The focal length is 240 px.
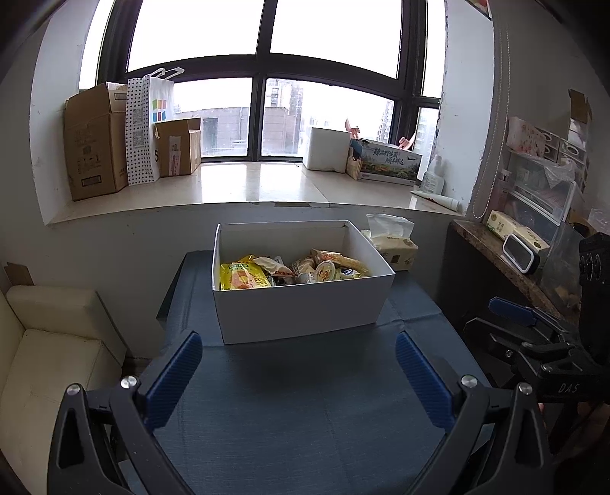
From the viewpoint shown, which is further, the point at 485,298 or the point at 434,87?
the point at 485,298

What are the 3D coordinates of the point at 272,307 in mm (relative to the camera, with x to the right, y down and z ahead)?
(-41, 62, 331)

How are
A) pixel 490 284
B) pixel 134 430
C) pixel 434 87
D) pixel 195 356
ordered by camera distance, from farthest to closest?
pixel 490 284 > pixel 434 87 > pixel 195 356 > pixel 134 430

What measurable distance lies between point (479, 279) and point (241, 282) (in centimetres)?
116.7

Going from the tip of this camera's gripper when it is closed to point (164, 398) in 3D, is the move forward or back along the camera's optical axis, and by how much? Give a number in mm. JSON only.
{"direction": "back", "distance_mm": 62}

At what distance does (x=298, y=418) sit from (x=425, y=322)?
0.33m

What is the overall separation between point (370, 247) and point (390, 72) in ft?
3.45

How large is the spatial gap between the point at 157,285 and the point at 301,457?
0.60 meters

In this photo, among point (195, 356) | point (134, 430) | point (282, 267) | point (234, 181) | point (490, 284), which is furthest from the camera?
point (490, 284)

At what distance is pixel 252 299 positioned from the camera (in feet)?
1.03

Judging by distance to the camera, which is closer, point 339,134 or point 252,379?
point 252,379

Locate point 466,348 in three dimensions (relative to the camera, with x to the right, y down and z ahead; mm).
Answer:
(348, 177, 378)

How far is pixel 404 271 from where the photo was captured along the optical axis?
0.59 metres

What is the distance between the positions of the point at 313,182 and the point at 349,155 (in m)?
0.27

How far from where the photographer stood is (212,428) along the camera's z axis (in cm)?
23.9

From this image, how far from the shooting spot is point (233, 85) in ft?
2.54

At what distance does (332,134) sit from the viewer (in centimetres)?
80.8

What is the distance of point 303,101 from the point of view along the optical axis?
2.910 ft

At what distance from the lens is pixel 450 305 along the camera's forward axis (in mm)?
1009

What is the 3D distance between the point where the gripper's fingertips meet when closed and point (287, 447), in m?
0.23

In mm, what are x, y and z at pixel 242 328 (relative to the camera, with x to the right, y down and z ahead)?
(-90, 100, 346)

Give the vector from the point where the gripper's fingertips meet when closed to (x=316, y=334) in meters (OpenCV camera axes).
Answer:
(0.028, 0.090, 0.268)

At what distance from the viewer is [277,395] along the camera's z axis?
0.30 metres

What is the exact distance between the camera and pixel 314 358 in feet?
1.18

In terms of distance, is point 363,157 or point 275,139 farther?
point 275,139

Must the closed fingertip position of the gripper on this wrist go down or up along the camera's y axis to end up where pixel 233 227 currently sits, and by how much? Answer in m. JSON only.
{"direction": "up", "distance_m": 0.110}

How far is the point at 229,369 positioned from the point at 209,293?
0.610 ft
